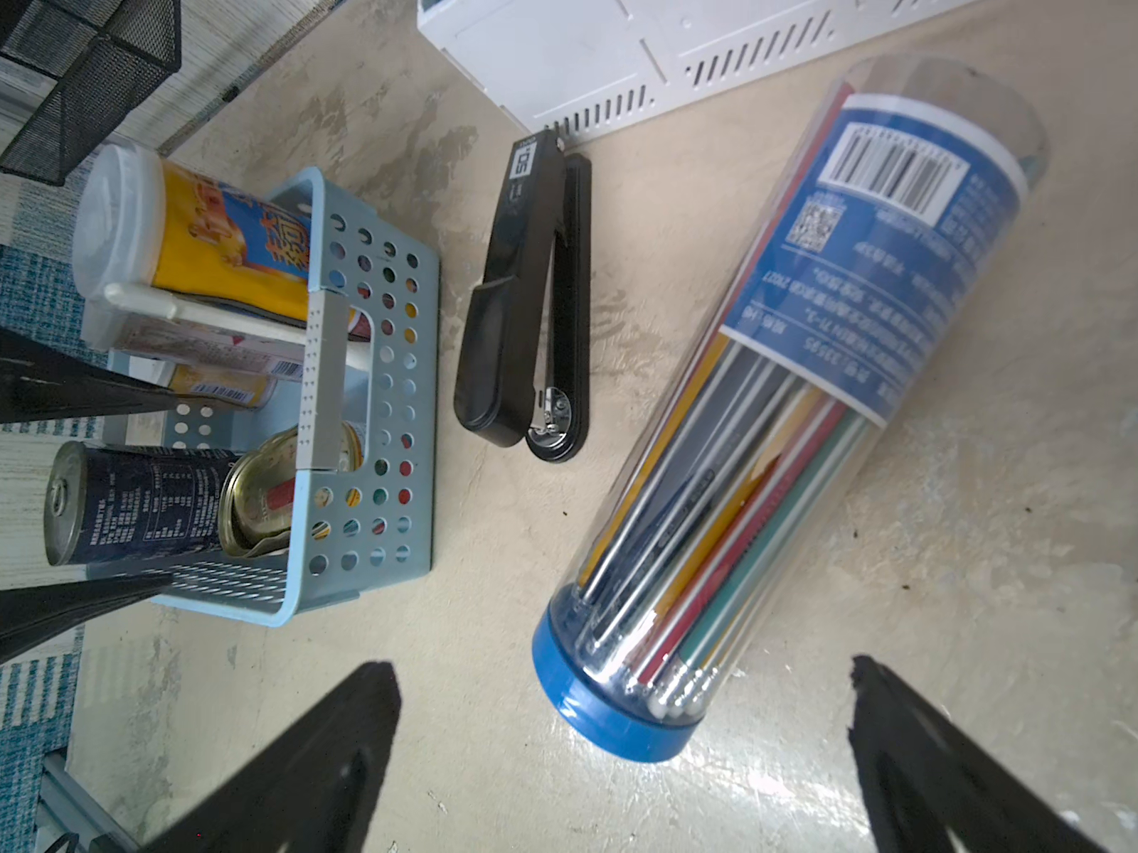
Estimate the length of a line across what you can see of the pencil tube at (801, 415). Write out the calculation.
True size ~ 6.6 cm
Endpoints: (689, 347), (867, 455)
Size in the image = sqrt((867 - 689)**2 + (455 - 347)**2) = 208 px
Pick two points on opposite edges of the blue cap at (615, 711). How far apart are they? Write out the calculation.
True size ~ 5.7 cm
Endpoints: (532, 649), (674, 756)
Size in the image = sqrt((674 - 532)**2 + (756 - 649)**2) = 178 px
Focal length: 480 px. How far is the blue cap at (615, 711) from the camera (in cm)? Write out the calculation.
Distance = focal length * true size / size in the image = 480 * 5.7 / 178 = 15.4 cm
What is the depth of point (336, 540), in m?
0.23
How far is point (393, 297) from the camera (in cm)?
27.8
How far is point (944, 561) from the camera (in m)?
0.16
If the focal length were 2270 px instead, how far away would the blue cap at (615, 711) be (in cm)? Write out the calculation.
Distance = focal length * true size / size in the image = 2270 * 5.7 / 178 = 72.7 cm
